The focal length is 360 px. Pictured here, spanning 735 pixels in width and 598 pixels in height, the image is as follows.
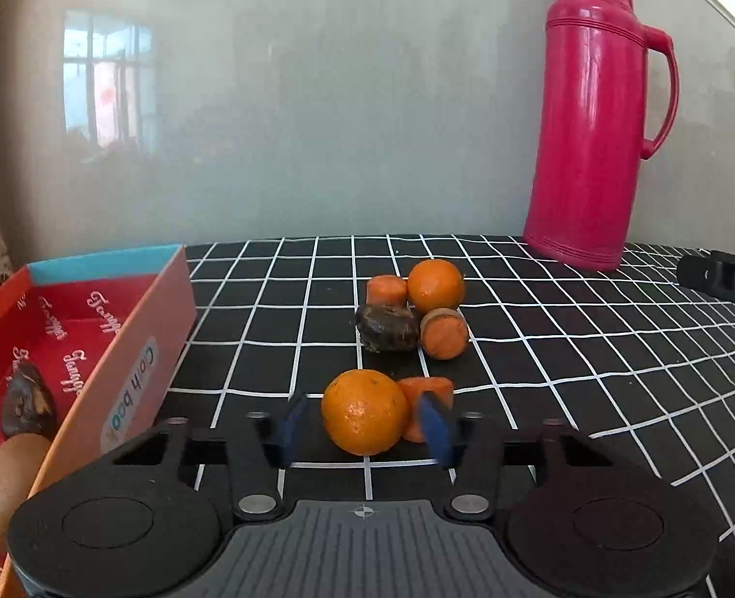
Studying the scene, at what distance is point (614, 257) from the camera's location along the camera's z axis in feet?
1.16

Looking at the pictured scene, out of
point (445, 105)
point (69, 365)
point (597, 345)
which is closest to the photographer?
point (69, 365)

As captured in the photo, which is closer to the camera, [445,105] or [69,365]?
[69,365]

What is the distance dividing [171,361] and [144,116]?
344 mm

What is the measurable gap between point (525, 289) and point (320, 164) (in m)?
0.27

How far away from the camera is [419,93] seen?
373 mm

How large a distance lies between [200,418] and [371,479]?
97 millimetres

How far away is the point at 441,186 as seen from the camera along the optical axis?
42.8 centimetres

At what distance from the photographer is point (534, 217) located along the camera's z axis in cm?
39.6

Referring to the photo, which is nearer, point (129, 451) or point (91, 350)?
point (129, 451)

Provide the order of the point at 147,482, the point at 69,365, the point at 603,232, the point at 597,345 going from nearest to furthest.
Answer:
1. the point at 147,482
2. the point at 69,365
3. the point at 597,345
4. the point at 603,232

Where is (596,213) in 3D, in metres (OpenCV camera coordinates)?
(0.253, -0.096, 0.334)

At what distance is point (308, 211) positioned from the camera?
1.413 feet

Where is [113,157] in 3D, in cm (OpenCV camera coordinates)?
(-33.4, -19.0, 36.4)

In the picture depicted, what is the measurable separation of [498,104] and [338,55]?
7.90 inches

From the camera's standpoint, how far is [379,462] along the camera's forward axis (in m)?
0.16

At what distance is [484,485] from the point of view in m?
0.07

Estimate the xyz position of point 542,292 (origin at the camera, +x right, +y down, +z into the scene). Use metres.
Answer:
(0.161, -0.007, 0.307)

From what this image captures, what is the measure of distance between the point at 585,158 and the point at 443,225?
20.0 centimetres

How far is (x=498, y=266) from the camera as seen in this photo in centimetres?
35.1

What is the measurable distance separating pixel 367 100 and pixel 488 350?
30.9cm

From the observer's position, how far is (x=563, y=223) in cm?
35.9

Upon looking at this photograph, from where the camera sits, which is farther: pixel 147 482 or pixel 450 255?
pixel 450 255
